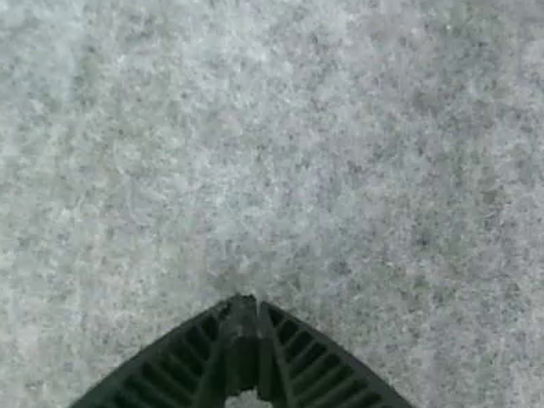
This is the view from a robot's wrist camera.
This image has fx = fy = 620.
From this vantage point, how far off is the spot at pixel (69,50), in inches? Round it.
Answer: 5 in
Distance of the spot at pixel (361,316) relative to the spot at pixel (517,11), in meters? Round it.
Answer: 0.08 m
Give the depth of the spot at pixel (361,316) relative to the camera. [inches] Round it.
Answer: 5 in
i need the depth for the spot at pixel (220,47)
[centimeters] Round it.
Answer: 14 cm
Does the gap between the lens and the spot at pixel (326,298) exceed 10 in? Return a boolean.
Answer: false
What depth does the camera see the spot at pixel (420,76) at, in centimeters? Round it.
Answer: 14 cm
